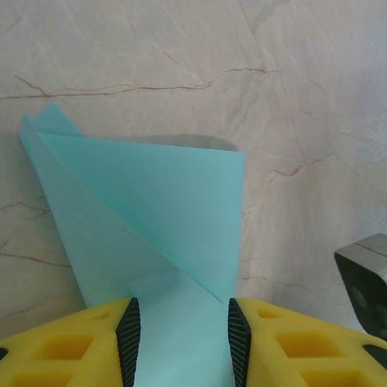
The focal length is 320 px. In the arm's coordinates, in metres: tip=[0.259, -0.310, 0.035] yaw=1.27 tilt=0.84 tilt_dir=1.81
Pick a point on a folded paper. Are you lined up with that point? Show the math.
Folded paper: pixel (153, 202)
Spot straight below the gripper: (150, 299)
Offset right in the image ≈ 0.000 m
Offset up in the image ≈ 0.033 m
Image right, in the arm's axes = (cos(yaw), sin(yaw)) = (cos(1.27), sin(1.27)) = (0.296, 0.955)
Image up, in the arm's axes = (-sin(yaw), cos(yaw)) = (-0.955, 0.296)
Move = offset right × image right + offset up × image up = 0.000 × (0.296, 0.955) + 0.033 × (-0.955, 0.296) = (-0.032, 0.010) m
Goal = tip + move = (0.259, -0.310) + (-0.032, 0.010) = (0.227, -0.300) m
Distance to move = √((-0.032)² + 0.010²) = 0.034 m
Lined up (within 0.02 m)? 0.034 ≥ 0.02, so no
